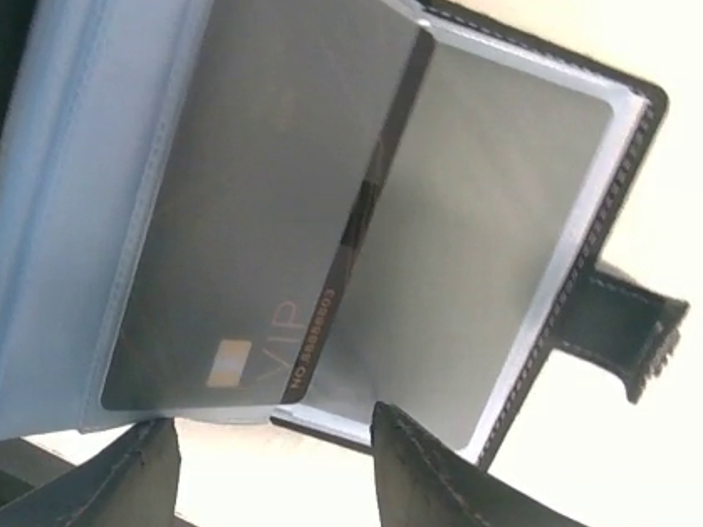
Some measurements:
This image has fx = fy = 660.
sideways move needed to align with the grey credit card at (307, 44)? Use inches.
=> 0.2 inches right
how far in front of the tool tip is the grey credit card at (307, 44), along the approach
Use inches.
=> approx. 1.4 inches
